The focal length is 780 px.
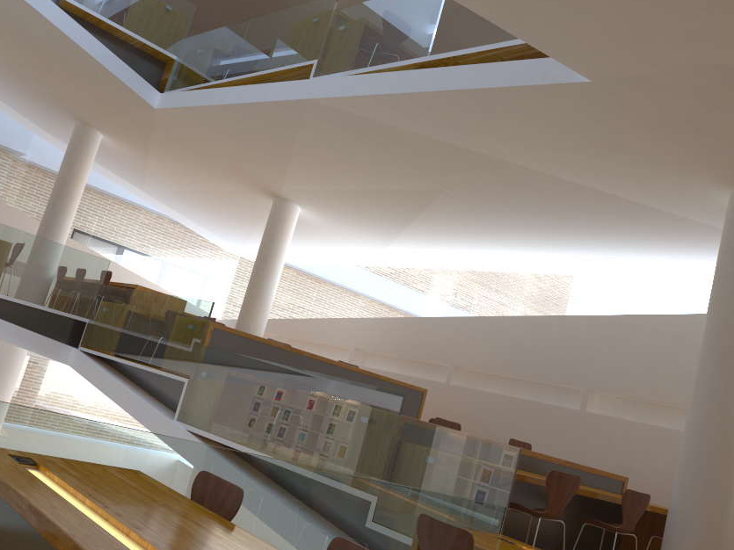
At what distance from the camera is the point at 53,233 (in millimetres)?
11886

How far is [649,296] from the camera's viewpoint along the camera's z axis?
29.1 ft

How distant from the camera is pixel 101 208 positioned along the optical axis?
14454 mm

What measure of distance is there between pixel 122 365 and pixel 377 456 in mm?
4576

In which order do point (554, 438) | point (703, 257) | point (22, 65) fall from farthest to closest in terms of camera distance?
point (22, 65) > point (554, 438) > point (703, 257)

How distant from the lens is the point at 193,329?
797 cm

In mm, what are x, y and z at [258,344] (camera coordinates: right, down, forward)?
(-1138, 736, 8241)

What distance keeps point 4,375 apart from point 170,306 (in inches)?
181

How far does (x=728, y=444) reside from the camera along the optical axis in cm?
581

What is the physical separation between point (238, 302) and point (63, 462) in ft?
41.5

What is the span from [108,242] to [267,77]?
23.4ft

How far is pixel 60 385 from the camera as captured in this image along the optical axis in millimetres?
14109

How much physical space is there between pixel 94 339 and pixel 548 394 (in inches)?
218

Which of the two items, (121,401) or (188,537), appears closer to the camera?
(188,537)

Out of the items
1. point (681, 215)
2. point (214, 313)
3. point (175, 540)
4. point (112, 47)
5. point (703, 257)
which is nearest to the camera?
point (175, 540)

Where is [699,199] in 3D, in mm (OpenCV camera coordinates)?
(2960, -670, 6884)

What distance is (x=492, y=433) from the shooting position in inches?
385

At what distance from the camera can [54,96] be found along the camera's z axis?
1165 centimetres

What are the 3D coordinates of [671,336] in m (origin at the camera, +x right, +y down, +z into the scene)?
(3.30, 0.66, 8.38)

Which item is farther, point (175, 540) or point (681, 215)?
point (681, 215)

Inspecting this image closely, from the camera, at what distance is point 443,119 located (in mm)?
7051

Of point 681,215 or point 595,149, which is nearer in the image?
point 595,149

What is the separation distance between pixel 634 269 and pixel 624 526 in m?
3.97
